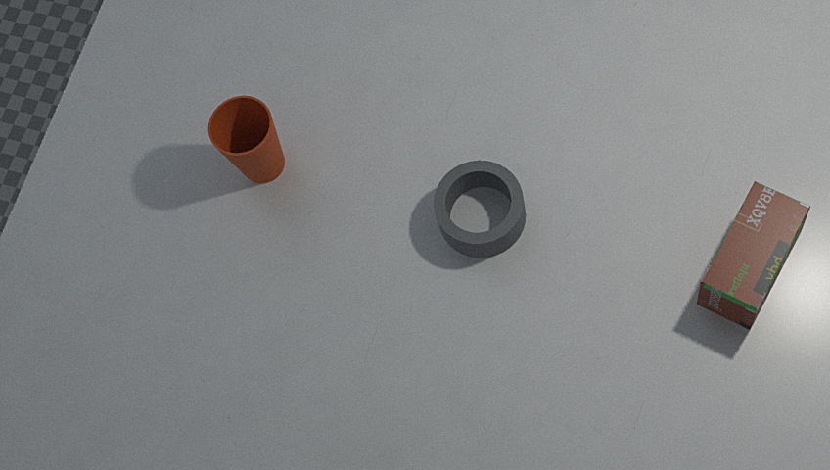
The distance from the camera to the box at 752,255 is 1.40 m.
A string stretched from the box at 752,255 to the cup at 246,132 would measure 0.61 m.
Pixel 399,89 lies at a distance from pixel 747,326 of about 0.51 m.
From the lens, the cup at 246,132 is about 1.58 m away.
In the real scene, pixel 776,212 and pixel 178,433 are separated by 0.71 m, point to point.
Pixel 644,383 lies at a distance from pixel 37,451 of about 0.70 m.
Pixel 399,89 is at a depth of 1.62 m.
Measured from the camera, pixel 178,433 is 1.50 m away.
